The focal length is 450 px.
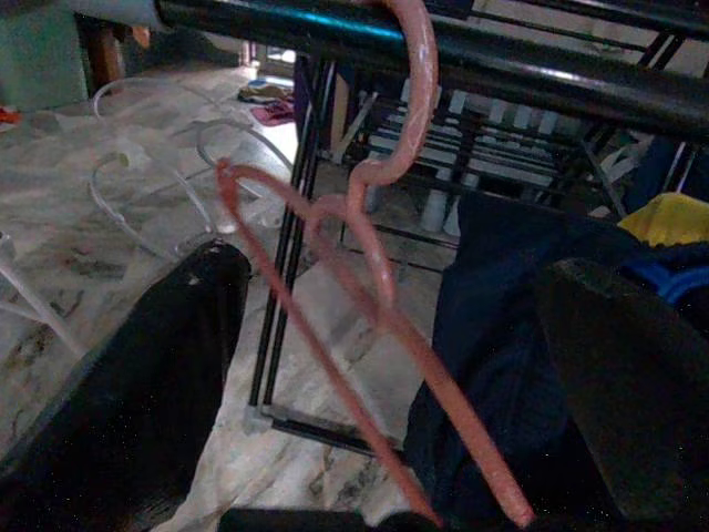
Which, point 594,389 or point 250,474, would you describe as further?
point 250,474

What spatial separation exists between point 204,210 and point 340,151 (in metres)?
0.464

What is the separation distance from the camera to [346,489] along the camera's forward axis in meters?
0.816

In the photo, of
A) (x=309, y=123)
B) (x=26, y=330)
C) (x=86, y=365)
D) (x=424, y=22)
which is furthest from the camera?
(x=26, y=330)

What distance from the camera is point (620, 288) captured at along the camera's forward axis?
80 mm

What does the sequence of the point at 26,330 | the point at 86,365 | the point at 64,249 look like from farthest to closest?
1. the point at 64,249
2. the point at 26,330
3. the point at 86,365

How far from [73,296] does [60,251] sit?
17.9 centimetres

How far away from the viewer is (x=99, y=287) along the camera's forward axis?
3.544 ft

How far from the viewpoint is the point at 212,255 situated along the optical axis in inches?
3.60

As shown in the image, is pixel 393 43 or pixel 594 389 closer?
pixel 594 389

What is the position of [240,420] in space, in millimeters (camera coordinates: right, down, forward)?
(-225, 309, 885)

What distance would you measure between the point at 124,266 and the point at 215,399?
120.7cm

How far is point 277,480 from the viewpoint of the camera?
0.810 m

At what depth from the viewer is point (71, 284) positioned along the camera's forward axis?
1075 millimetres

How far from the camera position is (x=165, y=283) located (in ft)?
0.268

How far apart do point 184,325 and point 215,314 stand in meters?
0.010

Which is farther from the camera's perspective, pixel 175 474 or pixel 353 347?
pixel 353 347

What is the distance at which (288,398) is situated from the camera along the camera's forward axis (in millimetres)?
936

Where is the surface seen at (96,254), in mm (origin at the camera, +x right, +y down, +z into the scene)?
(-671, -25, 1161)

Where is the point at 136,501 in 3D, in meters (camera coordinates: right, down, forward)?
(-0.030, 0.033, 0.062)

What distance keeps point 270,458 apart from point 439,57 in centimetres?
84.4

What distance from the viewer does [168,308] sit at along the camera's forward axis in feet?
0.233
